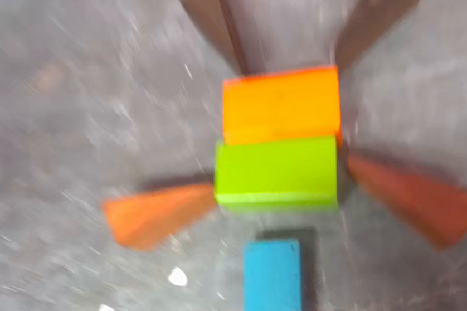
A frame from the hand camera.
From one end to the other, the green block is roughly 61 mm.
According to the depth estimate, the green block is 185 mm from the camera.
